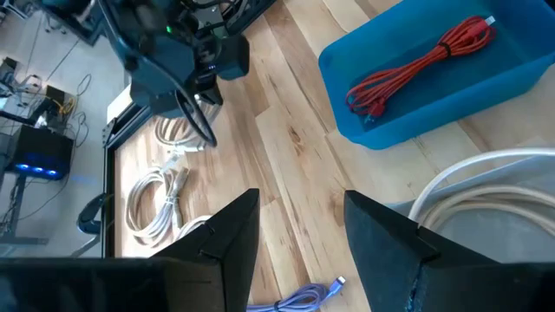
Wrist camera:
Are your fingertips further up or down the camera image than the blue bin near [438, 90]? Down.
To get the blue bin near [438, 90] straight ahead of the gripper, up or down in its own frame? Up.
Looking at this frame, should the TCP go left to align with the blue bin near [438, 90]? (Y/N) N.
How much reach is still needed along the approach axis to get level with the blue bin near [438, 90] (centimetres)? Approximately 21.7 cm.
